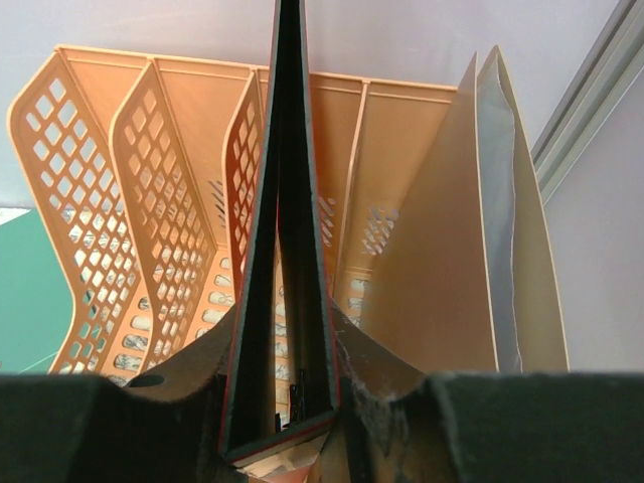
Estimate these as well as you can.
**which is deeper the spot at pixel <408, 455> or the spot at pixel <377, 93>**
the spot at pixel <377, 93>

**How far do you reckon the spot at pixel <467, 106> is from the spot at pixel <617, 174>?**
~22.7 cm

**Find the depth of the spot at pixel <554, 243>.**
~49.4 cm

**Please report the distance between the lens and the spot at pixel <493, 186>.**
~20.9 cm

